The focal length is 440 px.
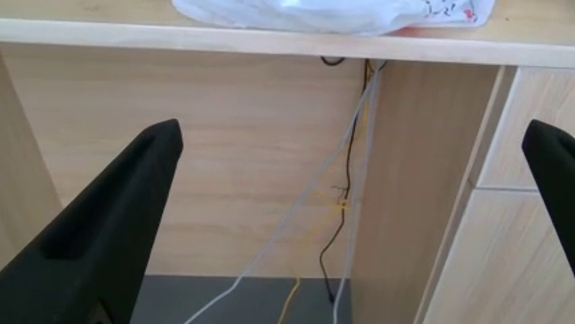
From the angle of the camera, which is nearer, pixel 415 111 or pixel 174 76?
pixel 415 111

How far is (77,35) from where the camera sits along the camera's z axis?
1.122ft

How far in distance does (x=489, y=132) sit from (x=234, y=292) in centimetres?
96.4

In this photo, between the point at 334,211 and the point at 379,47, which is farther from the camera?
the point at 334,211

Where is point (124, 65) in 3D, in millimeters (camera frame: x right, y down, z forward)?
(-315, -187, 866)

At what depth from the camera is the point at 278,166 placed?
3.249ft

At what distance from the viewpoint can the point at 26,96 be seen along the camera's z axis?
3.038ft

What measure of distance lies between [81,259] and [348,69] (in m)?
0.785

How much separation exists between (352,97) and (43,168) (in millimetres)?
714

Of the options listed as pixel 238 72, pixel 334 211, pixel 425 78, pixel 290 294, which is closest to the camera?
pixel 425 78

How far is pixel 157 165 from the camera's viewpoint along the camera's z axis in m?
0.112

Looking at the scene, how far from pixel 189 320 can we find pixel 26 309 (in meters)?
1.170

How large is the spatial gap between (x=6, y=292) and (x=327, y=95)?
816 mm

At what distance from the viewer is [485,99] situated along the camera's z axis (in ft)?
1.206

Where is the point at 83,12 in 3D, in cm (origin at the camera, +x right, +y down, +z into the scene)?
(-16.0, -11.7, 35.1)

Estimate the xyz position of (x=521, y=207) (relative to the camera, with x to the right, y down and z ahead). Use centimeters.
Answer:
(23.8, 4.6, 42.6)

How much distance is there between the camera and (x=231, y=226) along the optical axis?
112.5cm

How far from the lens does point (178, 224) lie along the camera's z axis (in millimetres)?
1141

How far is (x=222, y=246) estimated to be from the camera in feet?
3.873

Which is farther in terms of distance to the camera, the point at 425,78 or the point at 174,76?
the point at 174,76

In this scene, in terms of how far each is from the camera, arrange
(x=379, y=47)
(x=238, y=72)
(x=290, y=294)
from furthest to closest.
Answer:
(x=290, y=294) → (x=238, y=72) → (x=379, y=47)

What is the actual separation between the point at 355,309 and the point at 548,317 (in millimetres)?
584

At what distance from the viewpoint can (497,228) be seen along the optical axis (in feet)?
1.458
